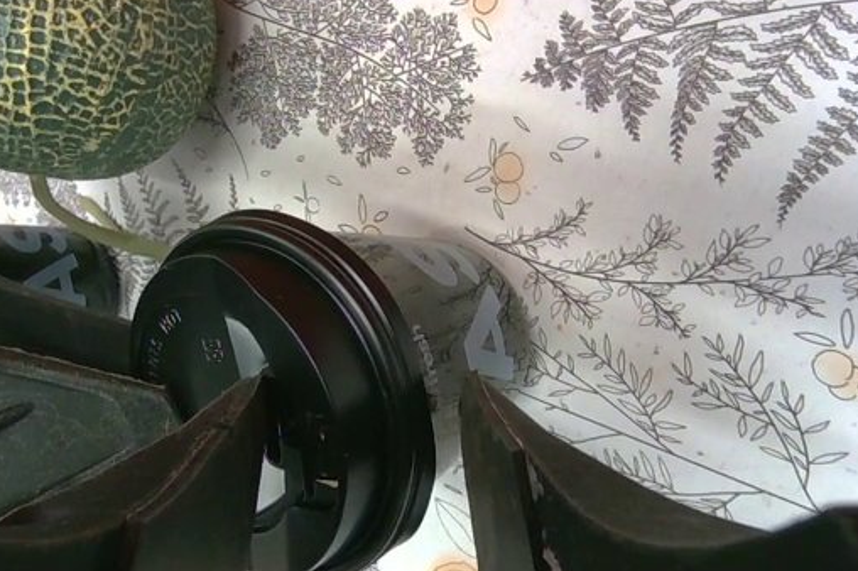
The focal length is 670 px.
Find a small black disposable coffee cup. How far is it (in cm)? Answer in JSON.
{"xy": [363, 330], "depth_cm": 13.4}
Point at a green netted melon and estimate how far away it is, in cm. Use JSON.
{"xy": [38, 26], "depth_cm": 20.0}
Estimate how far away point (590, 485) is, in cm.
8.6
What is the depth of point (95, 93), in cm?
21.6
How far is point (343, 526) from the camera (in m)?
0.135
